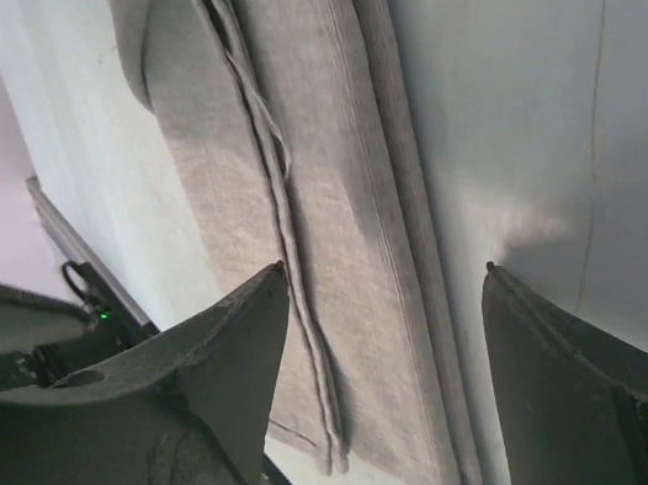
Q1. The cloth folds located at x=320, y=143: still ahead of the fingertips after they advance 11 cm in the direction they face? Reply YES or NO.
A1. NO

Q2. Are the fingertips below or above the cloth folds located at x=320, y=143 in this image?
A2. The fingertips appear below the cloth folds located at x=320, y=143 in the image.

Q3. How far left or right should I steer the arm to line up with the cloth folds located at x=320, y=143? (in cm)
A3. Maybe 2.1 cm to the left.

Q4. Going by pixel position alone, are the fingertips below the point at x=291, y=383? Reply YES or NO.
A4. NO.

